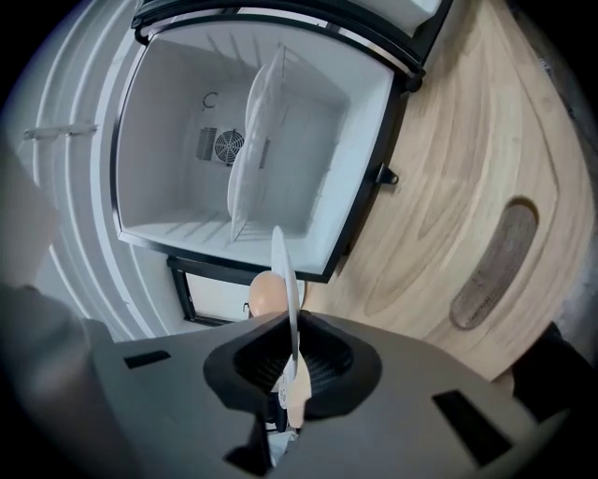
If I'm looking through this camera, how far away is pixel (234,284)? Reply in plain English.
Pixel (234,284) has a depth from the camera of 50.7 inches.

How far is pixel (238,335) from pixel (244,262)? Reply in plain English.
Between pixel (238,335) and pixel (244,262), the distance is 6.9 inches.

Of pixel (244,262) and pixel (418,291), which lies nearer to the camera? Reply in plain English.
In the depth comparison of pixel (244,262) and pixel (418,291), the closer one is pixel (418,291).

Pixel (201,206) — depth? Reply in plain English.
Pixel (201,206) is at a depth of 13.9 inches.

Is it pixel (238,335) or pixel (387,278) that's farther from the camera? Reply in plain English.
Comparing pixel (238,335) with pixel (387,278), the object at greater depth is pixel (387,278).

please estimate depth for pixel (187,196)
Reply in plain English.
The camera is separated from pixel (187,196) by 13.5 inches.

